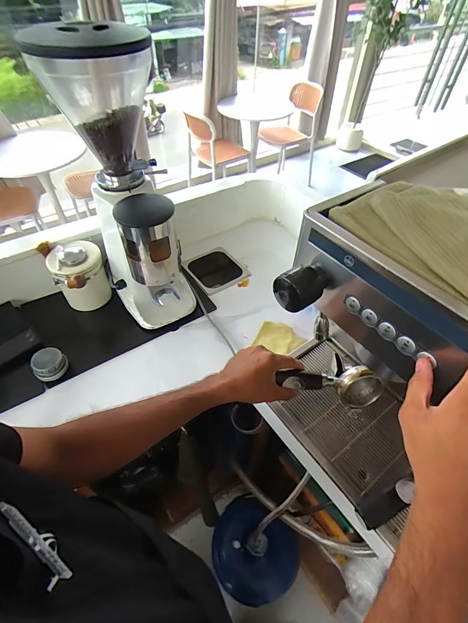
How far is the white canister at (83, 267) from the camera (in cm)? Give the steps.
Endpoints: (70, 242), (90, 311)
Actual span ≈ 19.1 cm
Apparent span = √((90 − 70)² + (311 − 242)²) = 72 px
Focal length ≈ 320 px
Distance = focal length × actual span / apparent span = 320 × 19.1 / 72 = 84.9 cm
